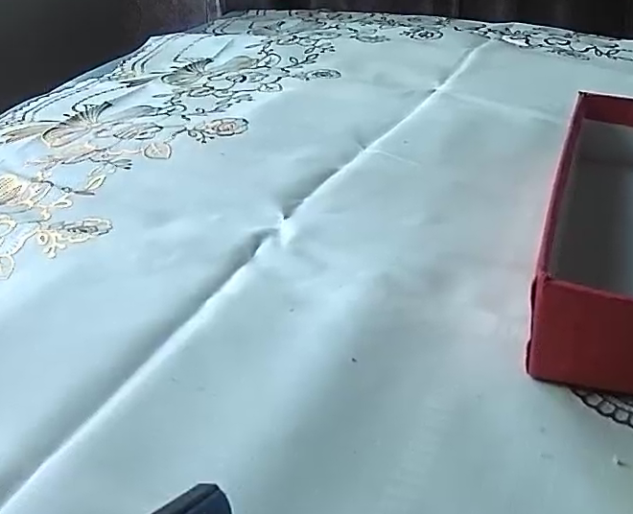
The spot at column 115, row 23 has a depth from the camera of 82.6 centimeters.
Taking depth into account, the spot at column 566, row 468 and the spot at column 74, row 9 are 80.1 centimeters apart.
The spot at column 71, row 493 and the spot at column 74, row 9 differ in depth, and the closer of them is the spot at column 71, row 493.
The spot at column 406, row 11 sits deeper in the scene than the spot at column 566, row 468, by 70.6 centimeters.
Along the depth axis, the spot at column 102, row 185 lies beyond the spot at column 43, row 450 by 15.5 centimeters.
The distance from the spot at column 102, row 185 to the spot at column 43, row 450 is 18.0 centimeters.
